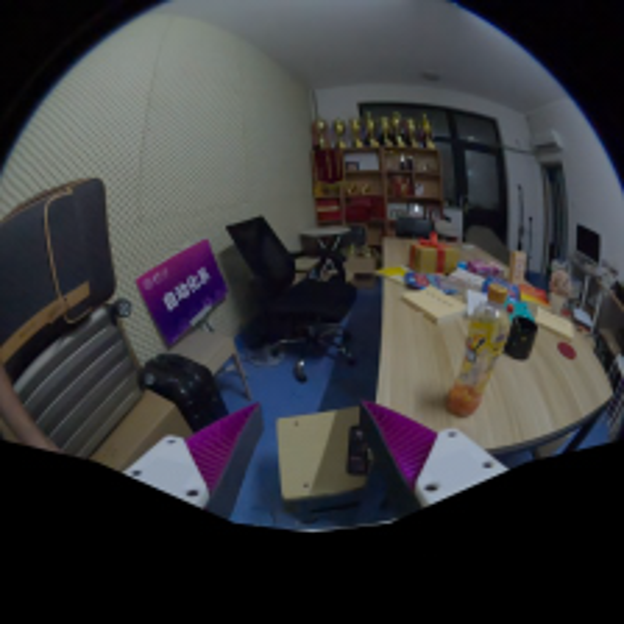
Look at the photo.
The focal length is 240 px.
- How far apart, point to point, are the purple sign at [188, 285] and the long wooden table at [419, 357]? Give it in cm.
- 124.2 centimeters.
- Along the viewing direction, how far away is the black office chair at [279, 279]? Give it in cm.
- 164.8 centimeters.
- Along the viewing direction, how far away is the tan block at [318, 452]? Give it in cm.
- 60.2 centimeters.
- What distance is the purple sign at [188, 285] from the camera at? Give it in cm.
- 126.3 centimeters.
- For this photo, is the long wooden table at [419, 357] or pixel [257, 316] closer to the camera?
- The long wooden table at [419, 357].
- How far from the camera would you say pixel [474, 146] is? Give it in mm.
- 2291 millimeters.
